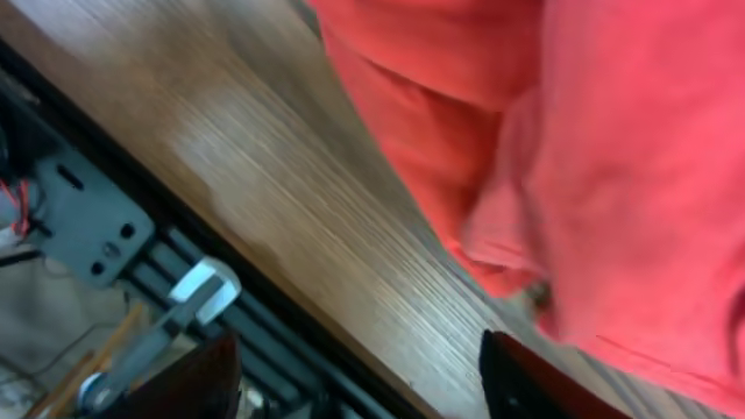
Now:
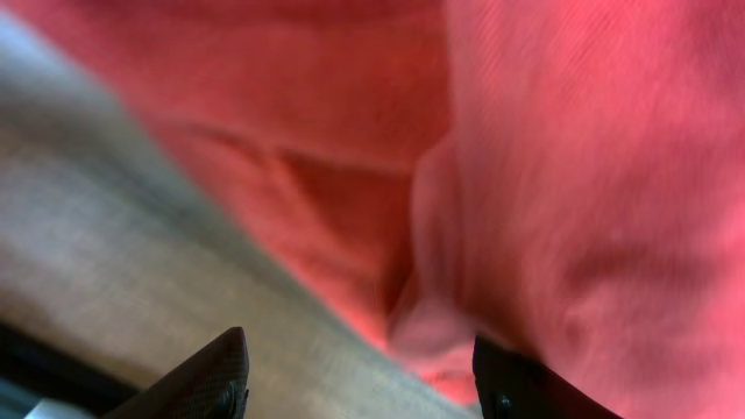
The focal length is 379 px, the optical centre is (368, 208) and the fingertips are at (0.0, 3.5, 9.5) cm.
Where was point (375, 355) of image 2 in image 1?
[443, 248]
